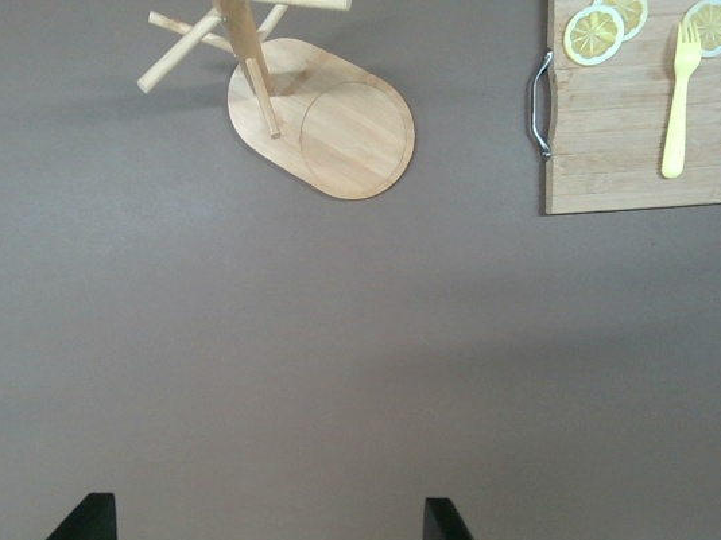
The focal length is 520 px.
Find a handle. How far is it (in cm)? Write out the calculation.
Pixel: (674, 144)
Endpoints: (671, 178), (685, 80)
Apparent size = sqrt((685 - 671)^2 + (178 - 80)^2) = 99 px
Physical size: about 10.3 cm
Distance = focal length * physical size / apparent size = 520 * 10.3 / 99 = 54.1 cm
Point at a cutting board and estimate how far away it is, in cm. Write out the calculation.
Pixel: (612, 104)
Endpoints: (638, 34), (638, 208)
Apparent size = 208 - 34 = 174 px
Physical size: about 18.3 cm
Distance = focal length * physical size / apparent size = 520 * 18.3 / 174 = 54.7 cm
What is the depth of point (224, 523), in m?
0.674
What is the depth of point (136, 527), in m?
0.677
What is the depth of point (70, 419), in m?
0.654
